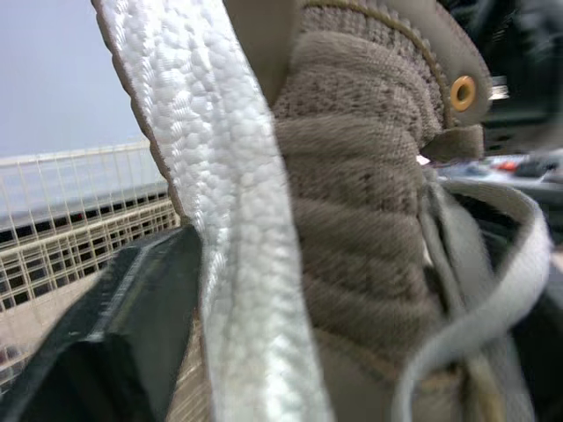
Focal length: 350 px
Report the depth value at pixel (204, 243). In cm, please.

about 8.9 centimeters

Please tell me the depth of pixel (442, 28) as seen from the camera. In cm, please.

about 8.6 centimeters

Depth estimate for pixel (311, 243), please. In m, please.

about 0.081 meters

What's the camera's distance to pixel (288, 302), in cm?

about 7.5 centimeters

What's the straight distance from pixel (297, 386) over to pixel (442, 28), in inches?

about 3.5 inches

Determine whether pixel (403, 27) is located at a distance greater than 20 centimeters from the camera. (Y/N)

N

